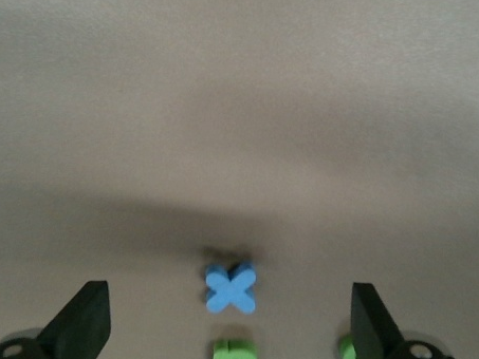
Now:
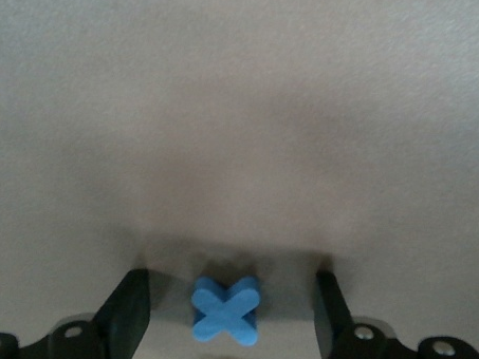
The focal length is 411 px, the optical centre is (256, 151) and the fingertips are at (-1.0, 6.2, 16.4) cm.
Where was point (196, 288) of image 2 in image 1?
[208, 273]
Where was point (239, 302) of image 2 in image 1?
[241, 280]
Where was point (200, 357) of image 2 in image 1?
[211, 325]
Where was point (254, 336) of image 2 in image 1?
[253, 305]
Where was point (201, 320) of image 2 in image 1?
[212, 296]
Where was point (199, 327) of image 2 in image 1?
[211, 302]
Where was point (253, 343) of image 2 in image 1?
[252, 311]
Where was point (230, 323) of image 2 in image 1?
[235, 297]
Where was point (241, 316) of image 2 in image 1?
[243, 290]
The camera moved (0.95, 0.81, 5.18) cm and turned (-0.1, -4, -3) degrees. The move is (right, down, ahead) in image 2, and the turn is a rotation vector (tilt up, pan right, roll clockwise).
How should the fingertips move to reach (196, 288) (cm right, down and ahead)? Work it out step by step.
In image 1: (208, 273)
Lens distortion: small
Corrected for the turn = (208, 273) rotated by (0.1, 4, 3) degrees = (231, 270)
Shift in x = 231 - 196 = 35 px
Pixels from centre = 231 - 256 = -25 px
Depth = (focal length × move right - pixels from centre × move ahead) / shift = (411 × 0.95 - (-25) × 5.18) / 35 = (390.45 - (-129.5)) / 35 = 519.95 / 35 = 14.9 cm
Right of the camera = (x - centre x) × depth / focal length = (196 - 256) × 14.9 / 411 = -2.2 cm
Down from the camera = (y - centre y) × depth / focal length = (288 - 151) × 14.9 / 411 = 5.0 cm
Offset = (right, down, depth) - fingertips = (-2.2, 5.0, 14.9) - (-1.0, 6.2, 16.4) = (-1.2, -1.2, -1.5) cm
Is that point where the fingertips would close? maybe
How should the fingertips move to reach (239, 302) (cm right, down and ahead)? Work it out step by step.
In image 1: (241, 280)
Lens distortion: small
Corrected for the turn = (241, 280) rotated by (0.1, 4, 3) degrees = (263, 279)
Shift in x = 263 - 239 = 24 px
Pixels from centre = 263 - 256 = 7 px
Depth = (focal length × move right - pixels from centre × move ahead) / shift = (411 × 0.95 - 7 × 5.18) / 24 = (390.45 - 36.26) / 24 = 354.19 / 24 = 14.8 cm
Right of the camera = (x - centre x) × depth / focal length = (239 - 256) × 14.8 / 411 = -0.6 cm
Down from the camera = (y - centre y) × depth / focal length = (302 - 151) × 14.8 / 411 = 5.4 cm
Offset = (right, down, depth) - fingertips = (-0.6, 5.4, 14.8) - (-1.0, 6.2, 16.4) = (0.4, -0.8, -1.6) cm
Is that point where the fingertips would close? yes
